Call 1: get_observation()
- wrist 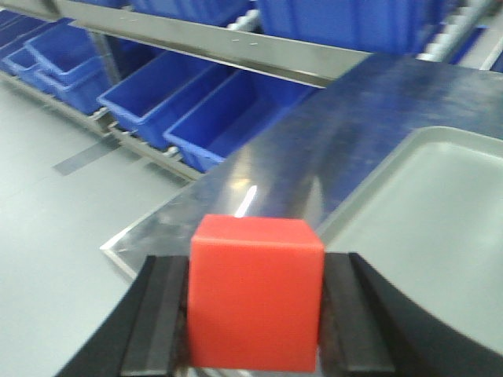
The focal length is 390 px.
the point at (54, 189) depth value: 168.1 centimetres
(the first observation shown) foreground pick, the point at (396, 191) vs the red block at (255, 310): the red block at (255, 310)
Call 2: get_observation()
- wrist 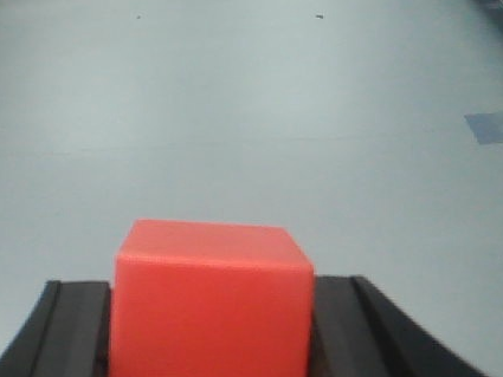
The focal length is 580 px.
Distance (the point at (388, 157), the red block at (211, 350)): 150.0 centimetres
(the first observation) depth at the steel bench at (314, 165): 45.0 centimetres
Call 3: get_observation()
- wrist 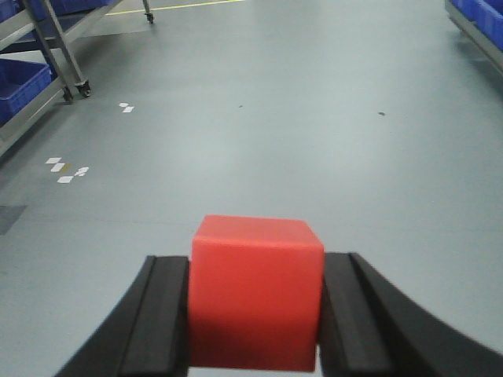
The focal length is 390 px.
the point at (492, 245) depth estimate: 120.4 centimetres
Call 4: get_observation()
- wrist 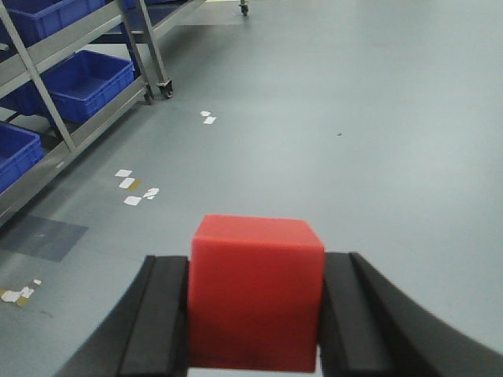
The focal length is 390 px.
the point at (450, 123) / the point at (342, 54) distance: 92.6 centimetres
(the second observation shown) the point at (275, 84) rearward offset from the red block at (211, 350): 175.8 centimetres
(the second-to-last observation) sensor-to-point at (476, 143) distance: 157.9 centimetres
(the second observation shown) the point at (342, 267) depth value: 132.1 centimetres
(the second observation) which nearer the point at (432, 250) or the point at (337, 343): the point at (337, 343)
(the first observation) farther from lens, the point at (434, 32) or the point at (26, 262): the point at (26, 262)
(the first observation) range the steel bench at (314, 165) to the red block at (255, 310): 36.1 centimetres
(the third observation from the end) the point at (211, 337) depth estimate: 12.1 centimetres
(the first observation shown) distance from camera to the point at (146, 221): 40.6 centimetres
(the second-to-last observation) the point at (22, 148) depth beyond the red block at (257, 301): 200.7 centimetres
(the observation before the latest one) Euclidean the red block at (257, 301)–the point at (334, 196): 138.8 centimetres
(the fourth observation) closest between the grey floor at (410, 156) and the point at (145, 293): the point at (145, 293)
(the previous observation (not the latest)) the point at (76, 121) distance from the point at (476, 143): 205.9 centimetres
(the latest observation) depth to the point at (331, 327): 9.7 centimetres
